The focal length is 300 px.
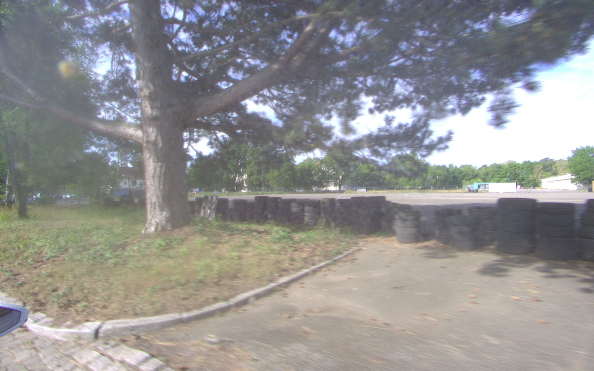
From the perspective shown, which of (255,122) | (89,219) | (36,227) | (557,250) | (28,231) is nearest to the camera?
(557,250)

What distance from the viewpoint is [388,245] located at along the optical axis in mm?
7831

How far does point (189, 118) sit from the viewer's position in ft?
24.4

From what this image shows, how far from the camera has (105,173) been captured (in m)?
18.3

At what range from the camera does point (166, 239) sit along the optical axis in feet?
20.5

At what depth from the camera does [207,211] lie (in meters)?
14.3

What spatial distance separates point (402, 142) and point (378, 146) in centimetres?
132

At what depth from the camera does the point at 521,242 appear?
6.47 m

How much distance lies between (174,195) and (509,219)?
295 inches

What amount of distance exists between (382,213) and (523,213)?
389 centimetres

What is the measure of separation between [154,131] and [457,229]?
7.30 metres

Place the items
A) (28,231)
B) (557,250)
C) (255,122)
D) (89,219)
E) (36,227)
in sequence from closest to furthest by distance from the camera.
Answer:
1. (557,250)
2. (255,122)
3. (28,231)
4. (36,227)
5. (89,219)

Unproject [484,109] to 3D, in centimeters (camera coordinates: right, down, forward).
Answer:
(249, -105, 404)

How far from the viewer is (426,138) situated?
10968 millimetres

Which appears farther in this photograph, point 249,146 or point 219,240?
point 249,146

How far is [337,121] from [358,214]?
5.20 metres

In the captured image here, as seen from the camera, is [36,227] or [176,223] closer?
[176,223]

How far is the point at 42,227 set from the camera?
33.3 ft

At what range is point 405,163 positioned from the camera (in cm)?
994

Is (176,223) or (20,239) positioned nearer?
(176,223)

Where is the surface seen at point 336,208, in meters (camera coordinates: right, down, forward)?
(1.42, 0.60, 10.99)

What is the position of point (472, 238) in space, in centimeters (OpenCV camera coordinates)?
(398, 104, 692)

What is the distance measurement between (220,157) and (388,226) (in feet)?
24.8
